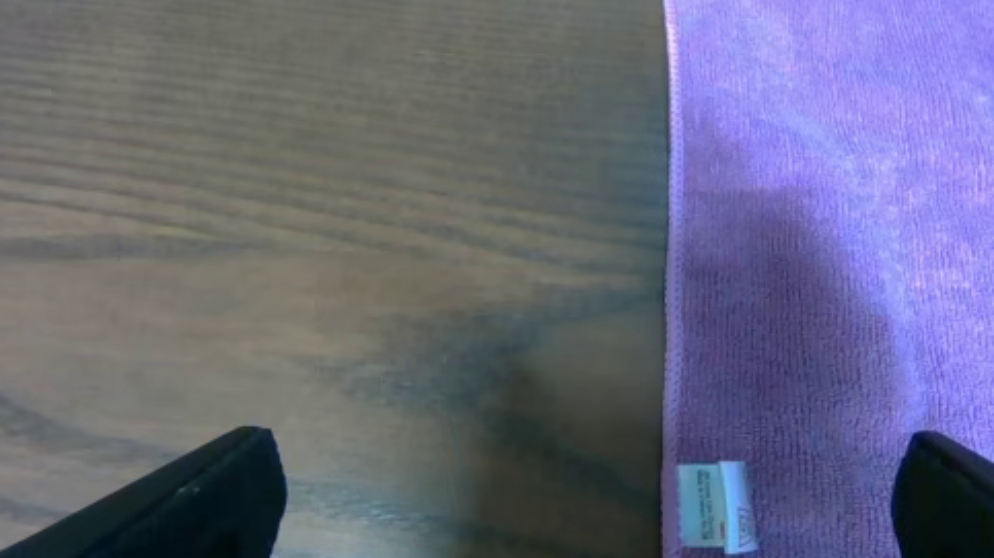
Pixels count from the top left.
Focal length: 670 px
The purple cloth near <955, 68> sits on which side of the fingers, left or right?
Right
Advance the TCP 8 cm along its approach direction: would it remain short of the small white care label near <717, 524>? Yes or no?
No
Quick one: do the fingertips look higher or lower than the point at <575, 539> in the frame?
Higher
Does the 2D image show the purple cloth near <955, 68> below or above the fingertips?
Above
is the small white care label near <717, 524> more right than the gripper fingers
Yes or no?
Yes
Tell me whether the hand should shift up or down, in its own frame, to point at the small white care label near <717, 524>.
Down
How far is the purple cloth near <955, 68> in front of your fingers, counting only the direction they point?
~0.178 m
